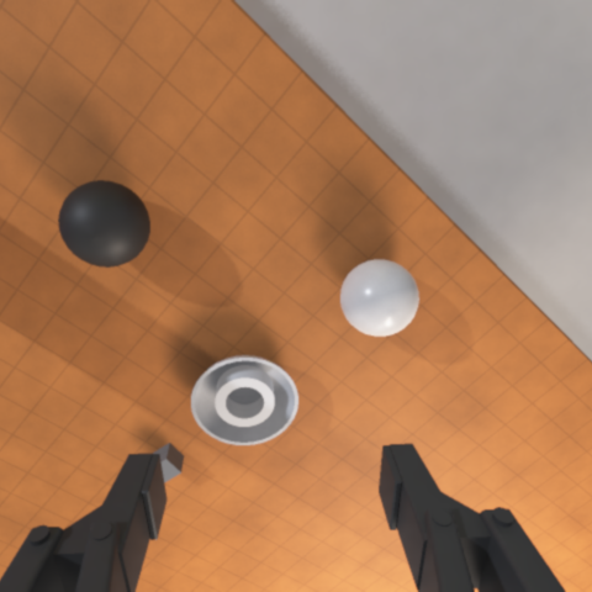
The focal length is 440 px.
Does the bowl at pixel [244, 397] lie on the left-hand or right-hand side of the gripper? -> That's left.
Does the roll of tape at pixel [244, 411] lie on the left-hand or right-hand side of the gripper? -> That's left.
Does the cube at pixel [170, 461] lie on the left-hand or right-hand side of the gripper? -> That's left.
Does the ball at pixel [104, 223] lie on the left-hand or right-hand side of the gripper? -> That's left.
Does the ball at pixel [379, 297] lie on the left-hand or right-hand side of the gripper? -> That's right.
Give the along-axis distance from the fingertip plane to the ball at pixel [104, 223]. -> 6.3 inches.
